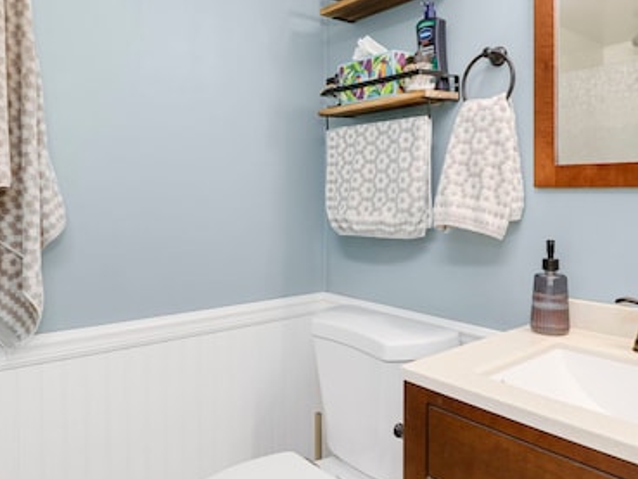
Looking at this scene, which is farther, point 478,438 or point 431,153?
point 431,153

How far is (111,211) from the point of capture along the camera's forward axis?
148cm

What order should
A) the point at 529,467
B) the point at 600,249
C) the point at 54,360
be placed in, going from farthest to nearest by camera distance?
the point at 54,360, the point at 600,249, the point at 529,467

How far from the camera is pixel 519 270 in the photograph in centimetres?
134

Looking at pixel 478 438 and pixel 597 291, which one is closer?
pixel 478 438

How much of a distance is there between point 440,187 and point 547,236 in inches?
12.2

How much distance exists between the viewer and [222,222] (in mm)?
1696

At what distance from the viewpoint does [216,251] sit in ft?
5.55

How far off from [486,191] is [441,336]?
1.36ft

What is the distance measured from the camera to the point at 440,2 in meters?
1.49

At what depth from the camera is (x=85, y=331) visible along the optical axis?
1.46 m

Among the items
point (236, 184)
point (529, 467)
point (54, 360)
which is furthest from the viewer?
point (236, 184)

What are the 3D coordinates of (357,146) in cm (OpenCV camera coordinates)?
(13, -32, 169)

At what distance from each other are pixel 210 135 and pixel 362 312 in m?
0.74

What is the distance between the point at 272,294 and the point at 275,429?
470 mm

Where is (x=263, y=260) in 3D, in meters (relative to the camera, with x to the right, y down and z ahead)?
(-0.19, 0.07, 1.80)

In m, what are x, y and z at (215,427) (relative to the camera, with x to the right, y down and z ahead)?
(-0.33, 0.60, 1.71)

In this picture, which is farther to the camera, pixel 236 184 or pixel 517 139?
pixel 236 184

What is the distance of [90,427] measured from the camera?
1.49m

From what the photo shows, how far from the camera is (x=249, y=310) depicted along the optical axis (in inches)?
69.4

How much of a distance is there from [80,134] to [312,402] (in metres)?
1.20

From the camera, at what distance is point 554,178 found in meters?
1.24

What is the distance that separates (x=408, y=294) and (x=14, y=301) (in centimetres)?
108
